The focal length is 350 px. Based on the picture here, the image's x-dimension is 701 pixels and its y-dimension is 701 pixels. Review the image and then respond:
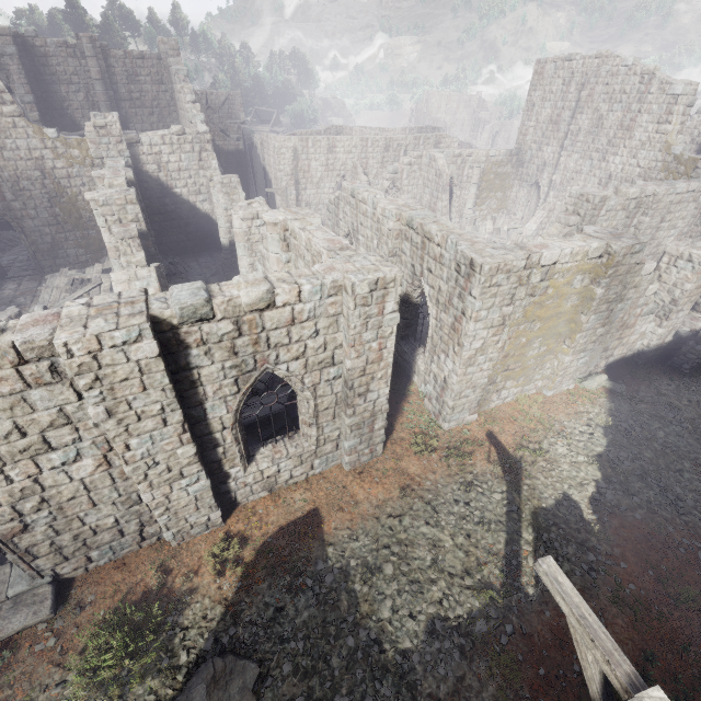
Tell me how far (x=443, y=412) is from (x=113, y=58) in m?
32.2

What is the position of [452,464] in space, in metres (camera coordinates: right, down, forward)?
(3.22, 3.60, 11.02)

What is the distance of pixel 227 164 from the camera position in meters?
36.9

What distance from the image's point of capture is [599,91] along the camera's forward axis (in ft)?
76.7

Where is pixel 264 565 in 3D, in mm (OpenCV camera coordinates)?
(-2106, 5272, 8586)

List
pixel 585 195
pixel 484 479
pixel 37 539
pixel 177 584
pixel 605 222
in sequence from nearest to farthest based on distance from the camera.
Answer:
pixel 37 539, pixel 177 584, pixel 484 479, pixel 585 195, pixel 605 222

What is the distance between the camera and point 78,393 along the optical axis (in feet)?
20.2

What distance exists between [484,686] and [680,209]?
79.7 feet

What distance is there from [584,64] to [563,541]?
30851 mm

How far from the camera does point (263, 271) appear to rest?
15094 mm

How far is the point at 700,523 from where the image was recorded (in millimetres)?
9383

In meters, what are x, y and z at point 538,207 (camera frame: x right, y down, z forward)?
(15.91, -12.11, 29.69)

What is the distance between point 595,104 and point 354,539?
1218 inches

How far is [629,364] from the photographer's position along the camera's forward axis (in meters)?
15.2

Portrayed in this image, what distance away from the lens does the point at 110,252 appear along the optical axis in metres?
13.9

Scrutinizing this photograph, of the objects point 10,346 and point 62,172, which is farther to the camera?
point 62,172

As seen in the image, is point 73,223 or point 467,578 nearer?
point 467,578

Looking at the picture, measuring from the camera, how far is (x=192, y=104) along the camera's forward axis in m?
21.8

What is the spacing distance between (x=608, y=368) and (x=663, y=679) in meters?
11.2

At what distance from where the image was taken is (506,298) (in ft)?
31.5

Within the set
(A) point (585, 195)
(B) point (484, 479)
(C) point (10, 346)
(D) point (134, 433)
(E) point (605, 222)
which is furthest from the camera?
(E) point (605, 222)

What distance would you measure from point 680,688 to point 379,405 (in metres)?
8.01

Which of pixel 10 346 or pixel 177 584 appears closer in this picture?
pixel 10 346
